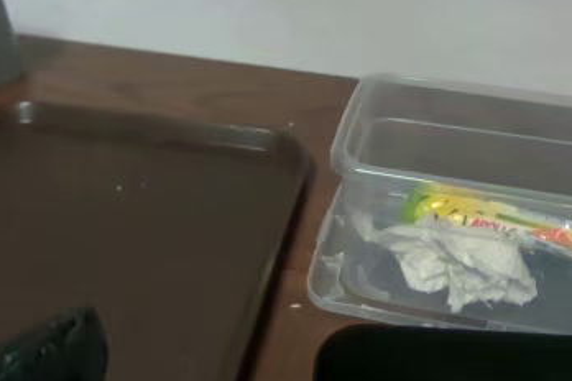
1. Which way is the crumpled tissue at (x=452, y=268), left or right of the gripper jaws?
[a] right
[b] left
a
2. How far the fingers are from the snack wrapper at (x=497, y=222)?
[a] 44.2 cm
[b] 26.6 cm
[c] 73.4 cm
b
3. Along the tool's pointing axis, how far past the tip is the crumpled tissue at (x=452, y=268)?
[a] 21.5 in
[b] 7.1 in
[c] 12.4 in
b
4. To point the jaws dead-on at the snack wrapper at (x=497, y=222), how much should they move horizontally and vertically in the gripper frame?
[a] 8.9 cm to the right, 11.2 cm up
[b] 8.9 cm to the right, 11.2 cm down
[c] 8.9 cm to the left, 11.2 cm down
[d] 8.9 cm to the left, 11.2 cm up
b
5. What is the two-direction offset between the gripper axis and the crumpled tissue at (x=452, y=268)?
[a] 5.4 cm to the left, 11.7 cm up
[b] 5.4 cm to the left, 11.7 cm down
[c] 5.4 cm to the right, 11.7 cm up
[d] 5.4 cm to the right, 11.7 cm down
d
